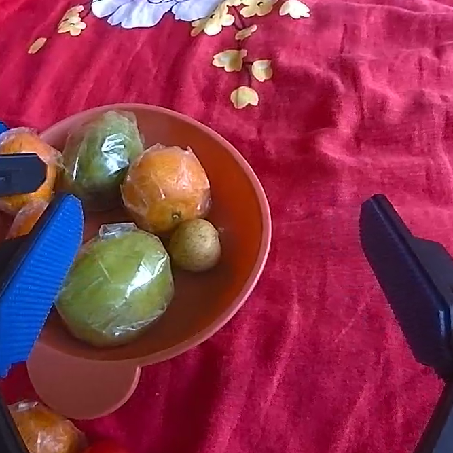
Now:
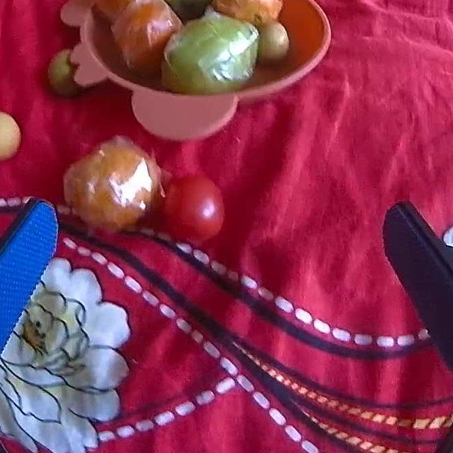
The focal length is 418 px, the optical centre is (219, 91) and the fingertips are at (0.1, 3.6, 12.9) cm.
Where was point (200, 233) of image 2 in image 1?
out of view
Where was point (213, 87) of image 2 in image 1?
[118, 339]
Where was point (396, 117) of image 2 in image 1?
[358, 360]
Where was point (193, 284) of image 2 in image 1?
out of view
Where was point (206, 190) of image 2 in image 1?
out of view
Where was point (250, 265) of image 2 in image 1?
out of view
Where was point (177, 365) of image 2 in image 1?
out of view
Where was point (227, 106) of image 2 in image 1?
[129, 380]
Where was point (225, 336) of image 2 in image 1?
out of view
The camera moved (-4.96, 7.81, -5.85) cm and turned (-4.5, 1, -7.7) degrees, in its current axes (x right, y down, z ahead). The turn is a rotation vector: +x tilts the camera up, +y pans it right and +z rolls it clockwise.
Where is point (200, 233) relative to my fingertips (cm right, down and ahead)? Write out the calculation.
Same point in image 1: out of view, so can't triangulate
Depth ~ 15.9 cm
Right of the camera ~ -0.8 cm
Down from the camera ~ 5.7 cm
Offset = (right, down, depth) - fingertips = (-0.8, 5.7, 15.9) - (0.1, 3.6, 12.9) = (-0.9, 2.1, 3.0) cm
Is that point where the fingertips would close? no
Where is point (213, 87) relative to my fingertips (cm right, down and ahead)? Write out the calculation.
Same point in image 1: (118, 339)
Lens distortion: too large to triangulate
Depth ~ 19.5 cm
Right of the camera = (x - centre x) * depth / focal length = (213 - 219) * 19.5 / 418 = -0.3 cm
Down from the camera = (y - centre y) * depth / focal length = (87 - 91) * 19.5 / 418 = -0.2 cm
Offset = (right, down, depth) - fingertips = (-0.3, -0.2, 19.5) - (0.1, 3.6, 12.9) = (-0.4, -3.8, 6.6) cm
Is that point where the fingertips would close? no
